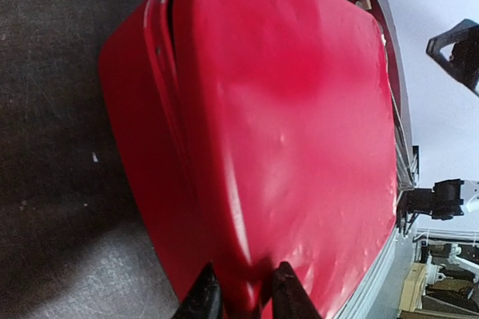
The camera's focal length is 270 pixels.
**Question:** Relative to the gripper, where exactly is the lid at (x=285, y=111): left/right, above/below, ahead/behind?
**Answer:** 1.3 centimeters to the right, 5.6 centimeters up and 2.6 centimeters forward to get there.

